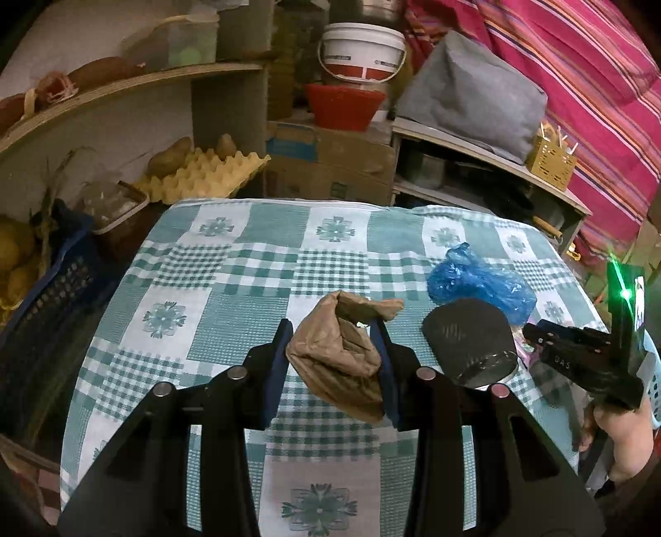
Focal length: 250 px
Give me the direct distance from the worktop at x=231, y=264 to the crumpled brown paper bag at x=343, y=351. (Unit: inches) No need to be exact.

Around 8 in.

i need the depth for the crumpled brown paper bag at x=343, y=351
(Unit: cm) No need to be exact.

Maybe 10 cm.

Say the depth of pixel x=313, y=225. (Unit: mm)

Roughly 327 mm.

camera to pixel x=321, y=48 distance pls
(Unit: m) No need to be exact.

Close to 0.68 m.

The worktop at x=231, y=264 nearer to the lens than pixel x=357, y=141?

Yes.

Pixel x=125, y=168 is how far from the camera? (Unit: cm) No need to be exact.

Depth: 44 cm.

